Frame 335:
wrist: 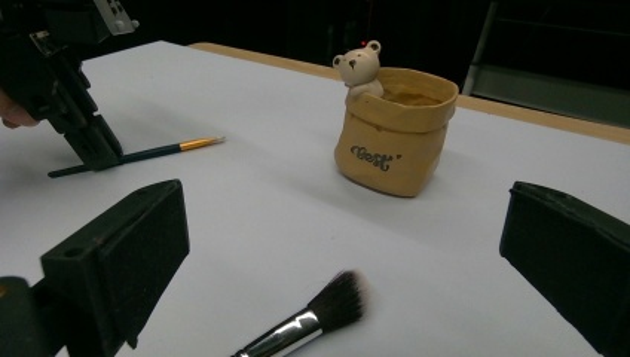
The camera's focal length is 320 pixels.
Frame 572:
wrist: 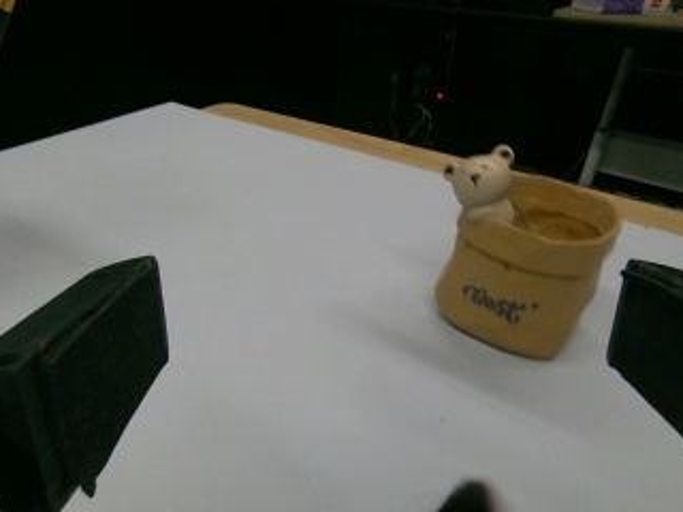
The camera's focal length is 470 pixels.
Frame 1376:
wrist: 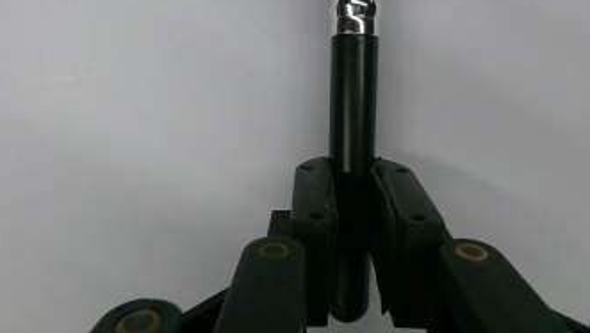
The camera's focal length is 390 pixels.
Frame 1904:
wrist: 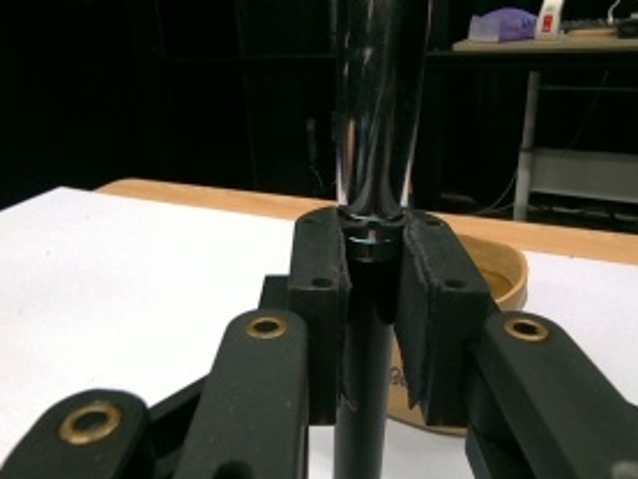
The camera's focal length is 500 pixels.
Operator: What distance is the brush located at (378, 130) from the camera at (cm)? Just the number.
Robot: 8.0
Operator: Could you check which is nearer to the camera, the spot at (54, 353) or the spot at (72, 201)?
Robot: spot at (54, 353)
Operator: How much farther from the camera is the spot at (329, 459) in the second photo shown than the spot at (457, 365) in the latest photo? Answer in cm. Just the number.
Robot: 13.1
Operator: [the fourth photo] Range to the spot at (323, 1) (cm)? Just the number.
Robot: 189.1
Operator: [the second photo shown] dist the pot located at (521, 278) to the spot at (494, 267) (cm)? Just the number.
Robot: 1.4
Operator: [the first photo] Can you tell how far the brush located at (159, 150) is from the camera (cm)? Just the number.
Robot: 29.8
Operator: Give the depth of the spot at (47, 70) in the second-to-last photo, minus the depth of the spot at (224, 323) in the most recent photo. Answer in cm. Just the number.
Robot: -22.0
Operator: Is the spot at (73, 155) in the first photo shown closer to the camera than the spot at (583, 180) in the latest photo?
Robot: Yes
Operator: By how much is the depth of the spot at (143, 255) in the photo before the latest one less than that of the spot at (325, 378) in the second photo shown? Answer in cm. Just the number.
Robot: 11.6
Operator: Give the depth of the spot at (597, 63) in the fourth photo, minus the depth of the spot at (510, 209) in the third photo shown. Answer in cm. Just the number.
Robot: 81.0
